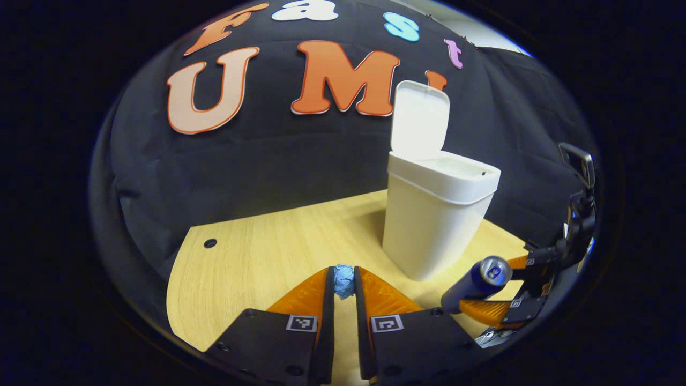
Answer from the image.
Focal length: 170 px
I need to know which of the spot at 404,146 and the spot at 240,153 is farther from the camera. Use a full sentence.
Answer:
Comparing the spot at 404,146 with the spot at 240,153, the object at greater depth is the spot at 240,153.
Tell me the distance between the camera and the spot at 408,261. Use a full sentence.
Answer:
Looking through the camera, the spot at 408,261 is about 0.35 metres away.
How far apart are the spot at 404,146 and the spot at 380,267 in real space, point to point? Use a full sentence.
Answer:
A straight line from the spot at 404,146 to the spot at 380,267 would be 0.34 metres long.
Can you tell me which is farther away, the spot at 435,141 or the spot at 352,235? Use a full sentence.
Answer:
Out of the spot at 435,141 and the spot at 352,235, the one further from the camera is the spot at 352,235.
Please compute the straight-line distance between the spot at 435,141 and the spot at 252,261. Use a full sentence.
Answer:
The direct distance between the spot at 435,141 and the spot at 252,261 works out to 0.63 metres.
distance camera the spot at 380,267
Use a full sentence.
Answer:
Measured from the camera, the spot at 380,267 is 0.40 metres away.
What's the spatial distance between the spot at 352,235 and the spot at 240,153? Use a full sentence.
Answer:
The estimated distance from the spot at 240,153 to the spot at 352,235 is 0.44 metres.
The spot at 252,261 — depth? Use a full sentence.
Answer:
The camera depth at the spot at 252,261 is 0.40 metres.
